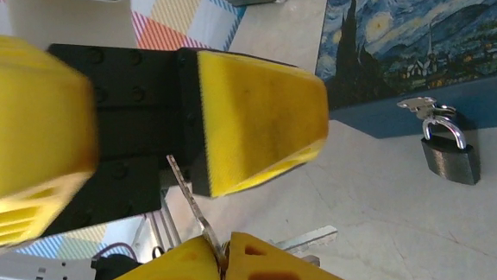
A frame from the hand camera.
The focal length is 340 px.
the small dark padlock seen at [451, 159] depth estimate: 0.218m
the small dark padlock seen at [451, 159] est. width: 0.029m
